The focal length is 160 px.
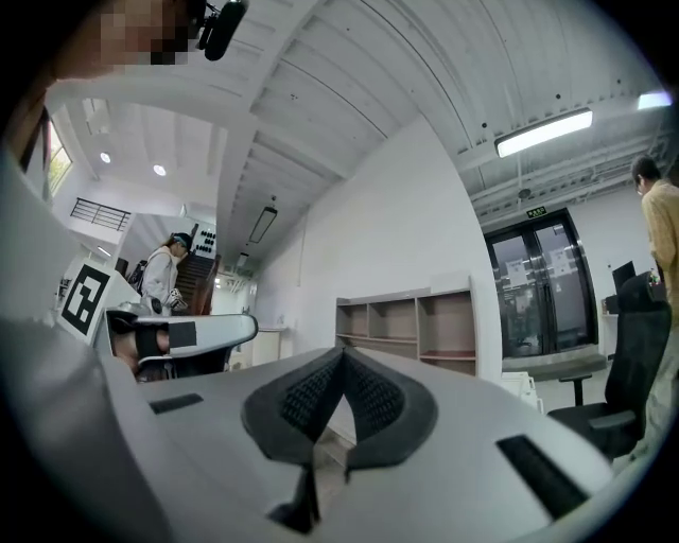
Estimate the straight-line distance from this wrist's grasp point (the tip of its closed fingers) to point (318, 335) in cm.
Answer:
151.6

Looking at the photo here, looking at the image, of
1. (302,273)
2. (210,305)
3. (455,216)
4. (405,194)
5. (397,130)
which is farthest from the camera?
(210,305)

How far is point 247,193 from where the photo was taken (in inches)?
83.18

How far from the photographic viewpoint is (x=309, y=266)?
6.425ft

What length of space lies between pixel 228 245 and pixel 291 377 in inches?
186.20

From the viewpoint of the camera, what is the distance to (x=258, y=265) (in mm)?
4917

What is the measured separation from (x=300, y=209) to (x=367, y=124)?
1.643 meters

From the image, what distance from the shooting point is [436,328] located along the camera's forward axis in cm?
72.1

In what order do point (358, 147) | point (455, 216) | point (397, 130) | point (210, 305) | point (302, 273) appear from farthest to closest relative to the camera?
point (210, 305) > point (302, 273) > point (358, 147) > point (397, 130) > point (455, 216)

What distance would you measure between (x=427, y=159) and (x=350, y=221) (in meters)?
0.838

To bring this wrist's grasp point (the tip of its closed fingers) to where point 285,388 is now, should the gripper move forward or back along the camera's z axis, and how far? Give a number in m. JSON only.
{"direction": "back", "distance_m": 0.055}

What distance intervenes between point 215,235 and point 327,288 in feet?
9.597

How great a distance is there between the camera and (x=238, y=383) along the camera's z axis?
0.048 metres

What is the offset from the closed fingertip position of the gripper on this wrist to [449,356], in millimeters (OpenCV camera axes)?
(448, 301, 444)

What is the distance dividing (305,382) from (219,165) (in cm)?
307.7

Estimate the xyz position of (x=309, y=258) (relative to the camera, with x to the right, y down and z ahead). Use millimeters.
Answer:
(-435, -175, 2013)

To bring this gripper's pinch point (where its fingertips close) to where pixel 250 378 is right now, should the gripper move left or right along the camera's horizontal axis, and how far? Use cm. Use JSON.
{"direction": "left", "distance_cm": 3.1}

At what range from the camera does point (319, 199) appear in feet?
7.263

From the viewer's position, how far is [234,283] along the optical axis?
209.80 inches

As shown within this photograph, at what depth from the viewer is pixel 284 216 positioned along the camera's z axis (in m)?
2.691

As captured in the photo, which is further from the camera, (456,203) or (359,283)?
(359,283)

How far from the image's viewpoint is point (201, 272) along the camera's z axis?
10.576ft

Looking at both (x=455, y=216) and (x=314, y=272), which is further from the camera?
(x=314, y=272)

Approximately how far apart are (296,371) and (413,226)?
1.071 m

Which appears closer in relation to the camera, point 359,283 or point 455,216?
point 455,216

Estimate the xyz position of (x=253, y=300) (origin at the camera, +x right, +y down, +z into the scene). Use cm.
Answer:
(-274.7, 87.7, 446.1)

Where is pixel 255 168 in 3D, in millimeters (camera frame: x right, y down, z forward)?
(-1137, -1342, 1703)
